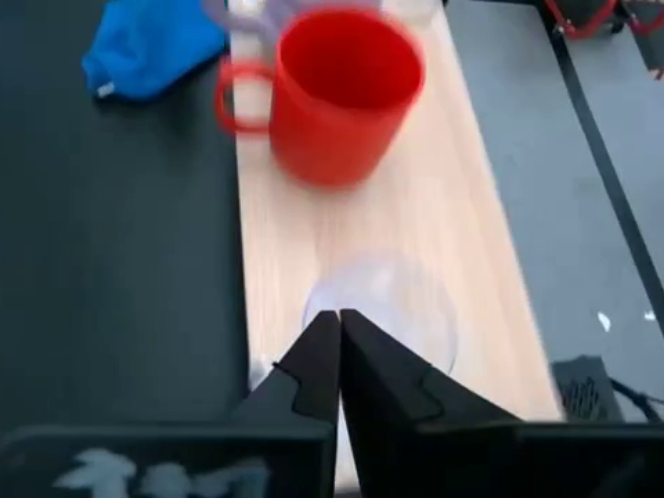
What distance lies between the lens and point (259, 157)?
0.320m

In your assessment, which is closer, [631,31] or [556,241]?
[556,241]

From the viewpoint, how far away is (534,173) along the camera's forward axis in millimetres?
1712

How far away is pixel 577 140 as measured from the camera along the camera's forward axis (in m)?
1.823

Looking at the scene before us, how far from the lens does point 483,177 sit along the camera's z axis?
356 millimetres

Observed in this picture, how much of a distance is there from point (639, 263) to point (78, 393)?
1.806 m

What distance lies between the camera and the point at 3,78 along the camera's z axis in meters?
0.457

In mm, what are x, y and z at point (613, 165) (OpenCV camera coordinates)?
(1071, -320, 1804)

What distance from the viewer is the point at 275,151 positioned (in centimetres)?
30.4

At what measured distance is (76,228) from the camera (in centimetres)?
41.6

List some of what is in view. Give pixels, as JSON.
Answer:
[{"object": "glass cup", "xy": [381, 299]}]

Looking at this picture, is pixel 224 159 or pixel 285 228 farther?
pixel 224 159

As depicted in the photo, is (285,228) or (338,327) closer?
(338,327)

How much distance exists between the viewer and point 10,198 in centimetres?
41.1

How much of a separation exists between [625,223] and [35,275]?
1866mm

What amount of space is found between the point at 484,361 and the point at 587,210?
162.1cm

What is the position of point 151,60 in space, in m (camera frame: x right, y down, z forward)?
(-0.201, -0.210, 0.479)

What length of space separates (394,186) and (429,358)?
0.126 metres
